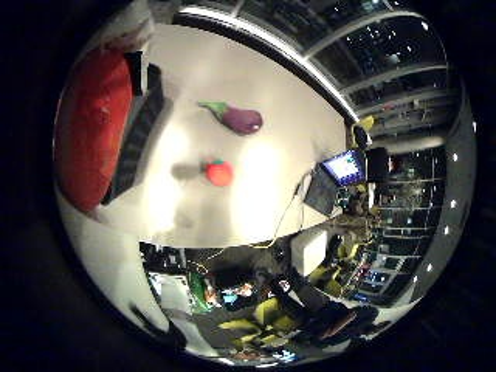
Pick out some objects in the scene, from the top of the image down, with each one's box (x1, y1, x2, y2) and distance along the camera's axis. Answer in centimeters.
- purple eggplant: [198, 102, 264, 135], 36.5 cm
- laptop: [304, 149, 366, 215], 69.8 cm
- large red object: [206, 161, 234, 186], 31.9 cm

